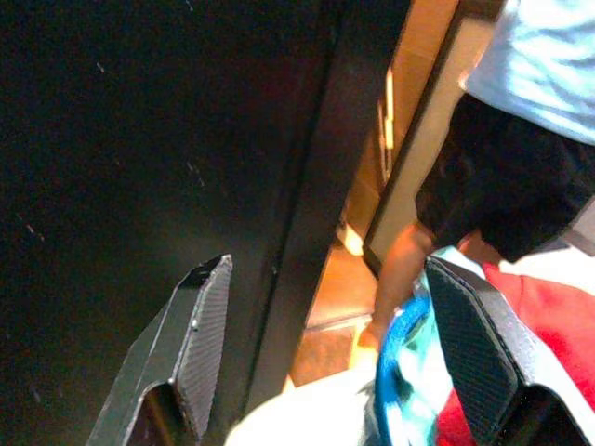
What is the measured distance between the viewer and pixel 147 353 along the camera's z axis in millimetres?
73

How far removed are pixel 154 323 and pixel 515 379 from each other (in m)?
0.072

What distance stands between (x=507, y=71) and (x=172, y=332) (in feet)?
2.355

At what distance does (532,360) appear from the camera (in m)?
0.071

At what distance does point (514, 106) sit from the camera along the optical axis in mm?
621

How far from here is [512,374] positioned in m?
0.070

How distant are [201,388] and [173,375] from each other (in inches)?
0.58

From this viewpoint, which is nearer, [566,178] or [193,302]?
[193,302]

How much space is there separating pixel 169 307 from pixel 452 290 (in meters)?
0.069

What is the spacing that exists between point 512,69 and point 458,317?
2.209 ft

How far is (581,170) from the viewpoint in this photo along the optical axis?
1.986ft

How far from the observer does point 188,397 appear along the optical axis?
7.3 cm

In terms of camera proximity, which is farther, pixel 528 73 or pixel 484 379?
pixel 528 73

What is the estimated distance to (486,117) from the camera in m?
0.655

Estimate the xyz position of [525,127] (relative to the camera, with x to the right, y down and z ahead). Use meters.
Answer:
(0.375, -0.149, 0.616)

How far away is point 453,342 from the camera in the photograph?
0.313ft

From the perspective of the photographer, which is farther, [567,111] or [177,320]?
[567,111]

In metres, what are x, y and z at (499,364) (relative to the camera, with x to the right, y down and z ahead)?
(0.039, 0.029, 0.073)

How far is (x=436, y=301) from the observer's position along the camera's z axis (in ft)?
0.351

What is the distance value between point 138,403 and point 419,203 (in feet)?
2.646

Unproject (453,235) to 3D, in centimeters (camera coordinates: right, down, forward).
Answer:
(31.1, 3.5, 75.2)
